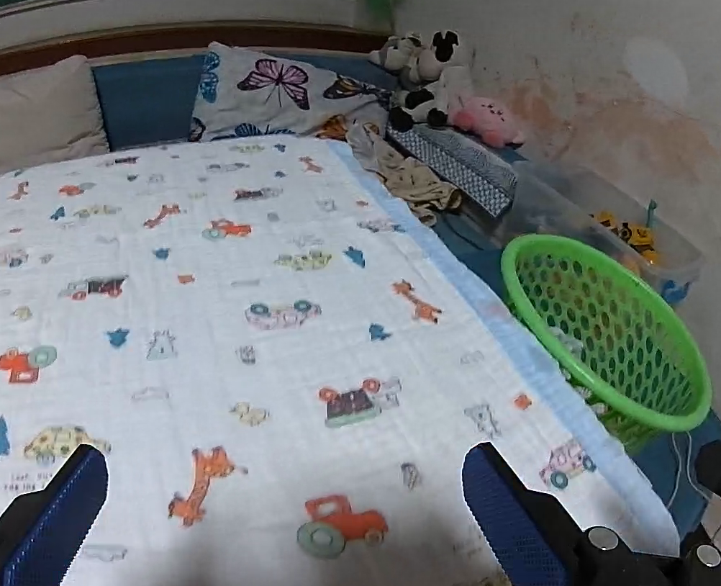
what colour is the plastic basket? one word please green
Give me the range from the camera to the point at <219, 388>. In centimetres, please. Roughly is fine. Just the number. 25
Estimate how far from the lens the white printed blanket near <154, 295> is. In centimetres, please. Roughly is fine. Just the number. 31
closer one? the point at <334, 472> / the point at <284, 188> point at <334, 472>
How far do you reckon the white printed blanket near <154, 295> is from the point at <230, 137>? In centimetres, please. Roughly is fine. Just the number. 97
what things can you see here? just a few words printed blanket, pillows, stuffed toys, plastic basket, clear bin
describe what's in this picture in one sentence a white blanket printed with cars and animals is spread over a bed, with pillows and stuffed toys at the far end and a basket and clear bin on the right.
